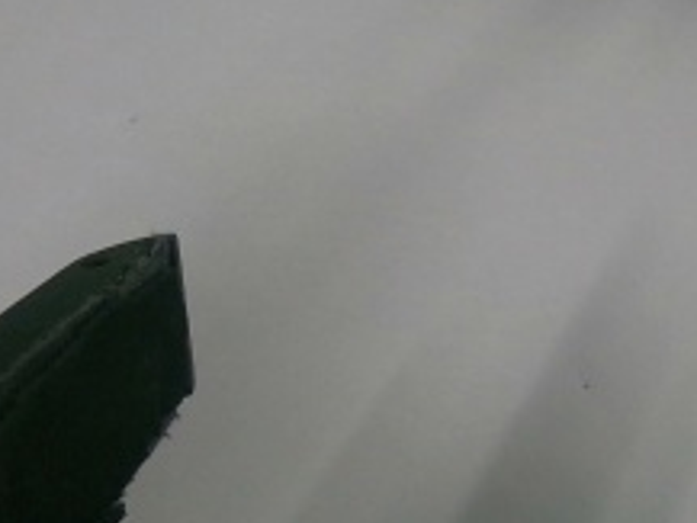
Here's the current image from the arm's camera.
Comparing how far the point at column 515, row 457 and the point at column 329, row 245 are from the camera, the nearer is the point at column 515, row 457.
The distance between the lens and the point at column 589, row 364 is 15 cm.
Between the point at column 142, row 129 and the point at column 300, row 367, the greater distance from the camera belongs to the point at column 142, row 129.
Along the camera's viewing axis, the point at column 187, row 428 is 14 cm out.
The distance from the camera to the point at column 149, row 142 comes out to 18 cm.
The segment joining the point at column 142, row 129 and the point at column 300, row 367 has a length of 7 cm.
